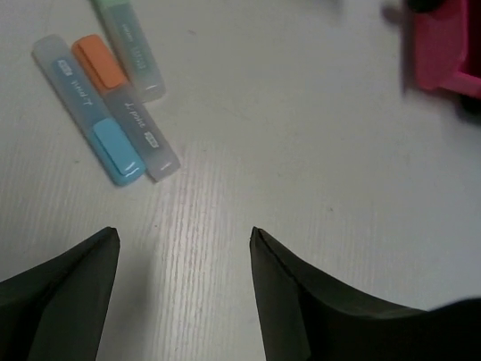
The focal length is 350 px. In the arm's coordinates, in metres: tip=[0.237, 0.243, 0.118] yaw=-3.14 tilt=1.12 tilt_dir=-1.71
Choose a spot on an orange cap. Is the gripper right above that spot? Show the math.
Orange cap: at (95, 58)
Where the gripper would land: (146, 251)
Error right in the picture ≈ -0.044 m
Error up in the picture ≈ 0.133 m
Picture right, in the arm's axes = (cos(yaw), sin(yaw)) = (cos(-3.14), sin(-3.14)) = (-1.000, -0.002)
Picture up, in the arm's axes = (-sin(yaw), cos(yaw)) = (0.002, -1.000)
Move = error right × picture right + error up × picture up = -0.044 × (-1.000, -0.002) + 0.133 × (0.002, -1.000) = (0.044, -0.133) m
New position = tip + move = (0.237, 0.243) + (0.044, -0.133) = (0.281, 0.110) m
Length of the move = √(0.044² + (-0.133)²) = 0.140 m
Lined up (within 0.02 m)? 0.140 ≥ 0.02, so no
